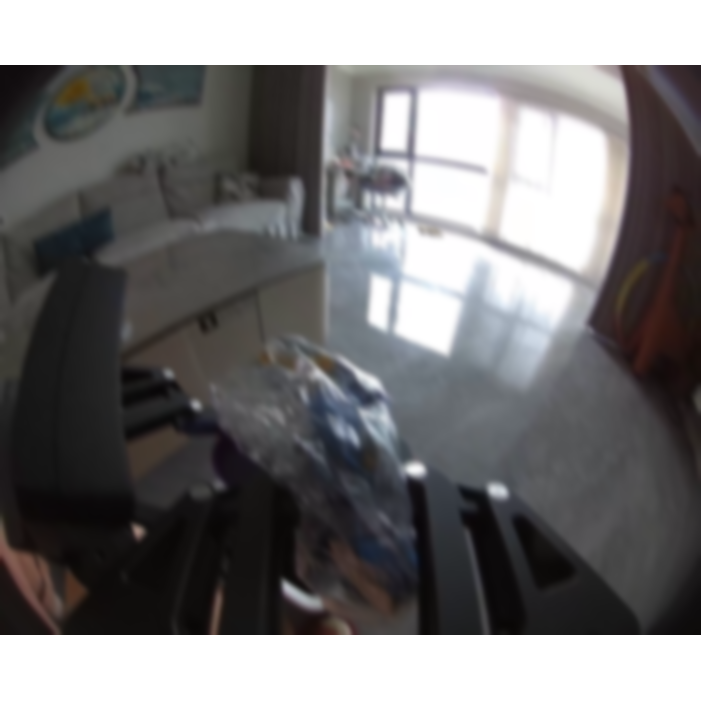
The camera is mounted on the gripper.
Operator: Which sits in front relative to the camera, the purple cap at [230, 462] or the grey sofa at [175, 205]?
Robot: the purple cap
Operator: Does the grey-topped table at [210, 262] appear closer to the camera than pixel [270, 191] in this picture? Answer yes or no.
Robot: yes
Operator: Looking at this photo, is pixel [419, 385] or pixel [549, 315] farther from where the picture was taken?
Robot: pixel [549, 315]
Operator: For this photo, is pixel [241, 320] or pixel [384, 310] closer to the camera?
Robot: pixel [241, 320]
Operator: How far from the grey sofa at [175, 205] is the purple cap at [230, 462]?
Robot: 224.0 cm
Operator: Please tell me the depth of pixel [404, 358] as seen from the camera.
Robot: 96.9 cm
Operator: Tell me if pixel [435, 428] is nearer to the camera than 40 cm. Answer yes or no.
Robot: no
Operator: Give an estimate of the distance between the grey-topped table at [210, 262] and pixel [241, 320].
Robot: 24.3 cm
